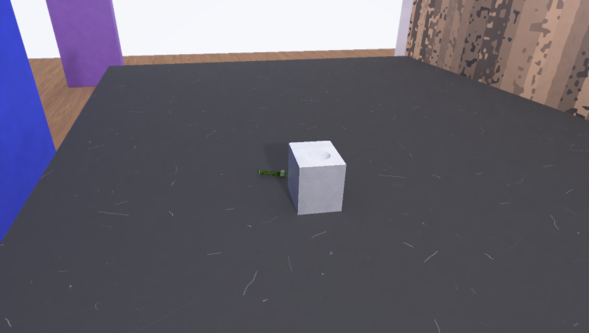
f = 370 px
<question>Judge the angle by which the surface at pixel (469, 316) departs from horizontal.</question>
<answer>0 degrees.</answer>
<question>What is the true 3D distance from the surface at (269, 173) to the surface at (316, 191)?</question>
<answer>10 cm.</answer>
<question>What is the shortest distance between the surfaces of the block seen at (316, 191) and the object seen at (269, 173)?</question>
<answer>2 cm.</answer>
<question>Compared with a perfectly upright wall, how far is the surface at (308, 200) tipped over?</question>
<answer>0 degrees.</answer>
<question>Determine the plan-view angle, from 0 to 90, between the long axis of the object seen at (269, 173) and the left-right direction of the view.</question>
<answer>7 degrees.</answer>
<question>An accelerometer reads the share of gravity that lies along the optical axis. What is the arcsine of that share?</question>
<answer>28 degrees.</answer>
